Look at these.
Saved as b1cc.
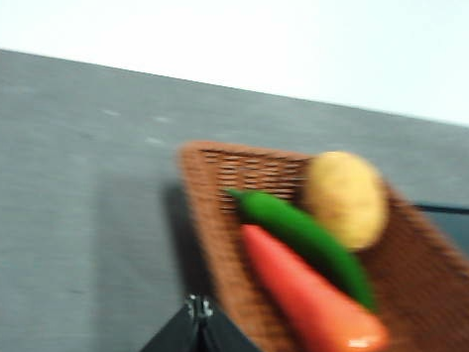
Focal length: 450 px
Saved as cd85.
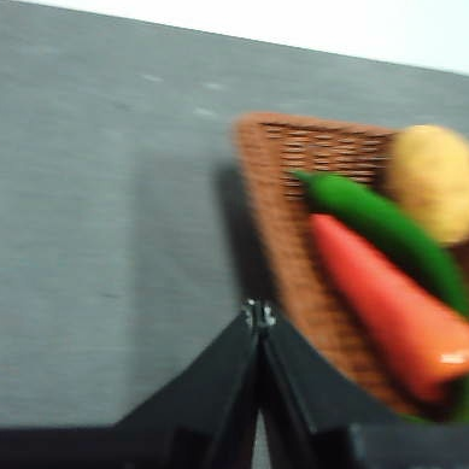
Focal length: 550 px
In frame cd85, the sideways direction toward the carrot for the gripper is right.
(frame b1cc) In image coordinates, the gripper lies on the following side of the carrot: left.
